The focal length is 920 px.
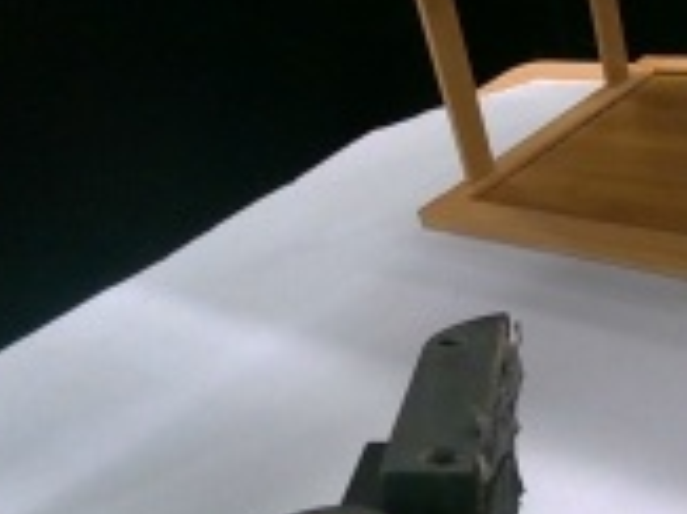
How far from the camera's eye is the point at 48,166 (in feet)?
4.194

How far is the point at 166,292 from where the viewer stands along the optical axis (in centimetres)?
54.5

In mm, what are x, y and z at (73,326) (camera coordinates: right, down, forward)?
(-142, 40, 545)

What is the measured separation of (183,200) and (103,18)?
9.80 inches

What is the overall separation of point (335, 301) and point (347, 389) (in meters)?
0.079

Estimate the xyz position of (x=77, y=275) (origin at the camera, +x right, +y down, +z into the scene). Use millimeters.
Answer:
(-334, 29, 1305)

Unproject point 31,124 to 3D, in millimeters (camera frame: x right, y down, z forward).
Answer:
(-371, -160, 1267)

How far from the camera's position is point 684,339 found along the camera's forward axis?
1.130 ft

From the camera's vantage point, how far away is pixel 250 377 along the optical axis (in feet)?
1.430

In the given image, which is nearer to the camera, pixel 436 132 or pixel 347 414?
pixel 347 414

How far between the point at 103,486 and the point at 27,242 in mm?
927

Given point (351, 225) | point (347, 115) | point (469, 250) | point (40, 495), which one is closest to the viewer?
point (40, 495)

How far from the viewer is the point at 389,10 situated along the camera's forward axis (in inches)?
59.26

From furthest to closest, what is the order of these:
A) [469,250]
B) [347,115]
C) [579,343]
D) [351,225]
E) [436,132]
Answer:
[347,115], [436,132], [351,225], [469,250], [579,343]

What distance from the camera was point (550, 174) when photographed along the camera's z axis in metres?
0.506

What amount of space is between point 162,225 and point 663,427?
1.113m

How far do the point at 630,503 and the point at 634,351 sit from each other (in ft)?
0.272

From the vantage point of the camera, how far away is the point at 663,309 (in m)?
0.368

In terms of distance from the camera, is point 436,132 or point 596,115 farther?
point 436,132

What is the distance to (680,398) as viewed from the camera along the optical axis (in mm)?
317

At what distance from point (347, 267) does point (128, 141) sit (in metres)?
0.887

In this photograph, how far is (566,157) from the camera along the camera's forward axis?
0.517 m

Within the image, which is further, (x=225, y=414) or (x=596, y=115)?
(x=596, y=115)
